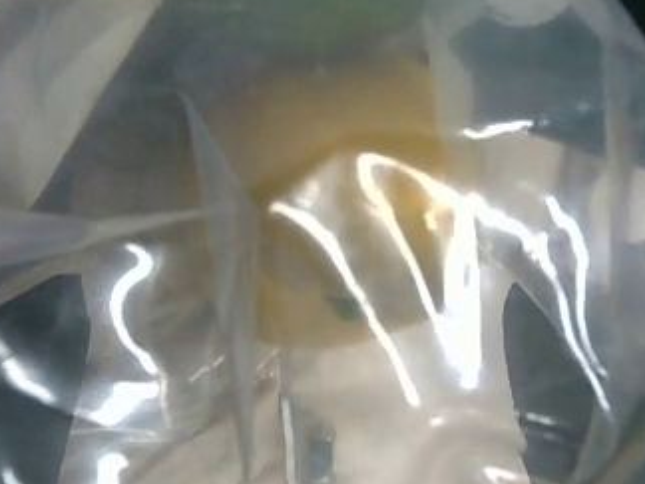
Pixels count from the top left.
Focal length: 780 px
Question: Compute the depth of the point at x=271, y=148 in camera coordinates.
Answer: 0.161 m.

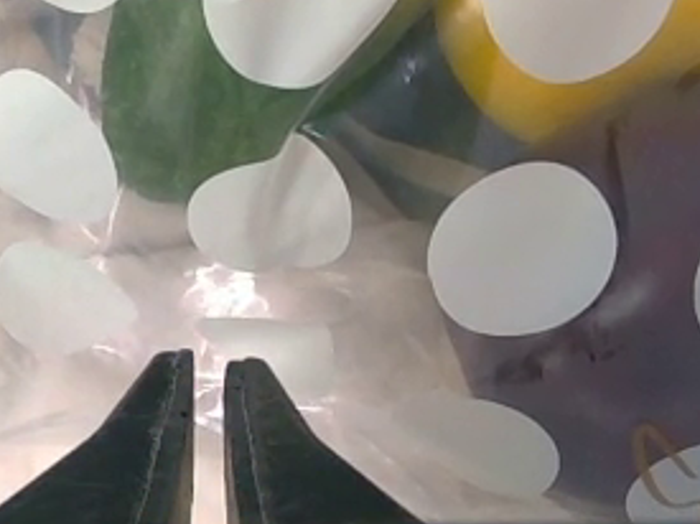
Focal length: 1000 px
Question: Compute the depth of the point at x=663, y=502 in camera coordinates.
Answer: 0.179 m.

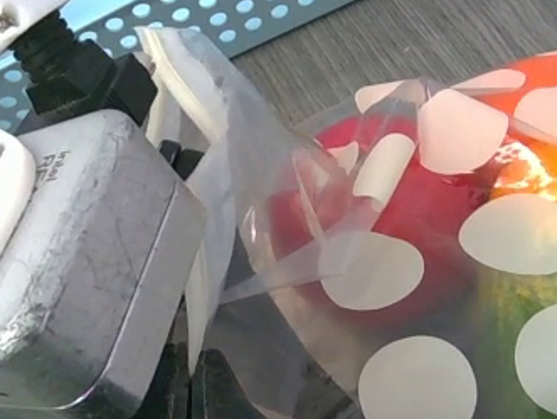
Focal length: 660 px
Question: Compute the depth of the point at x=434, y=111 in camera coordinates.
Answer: 0.226 m.

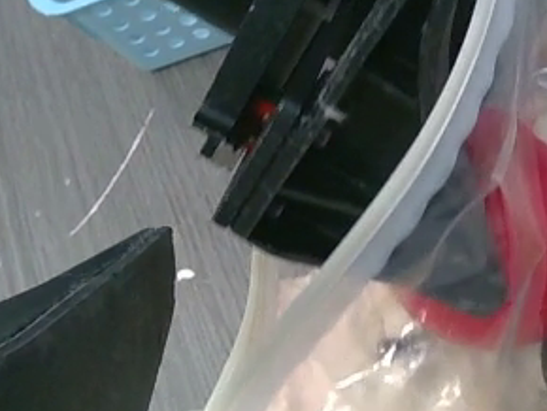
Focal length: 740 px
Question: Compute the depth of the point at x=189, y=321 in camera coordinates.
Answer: 0.375 m.

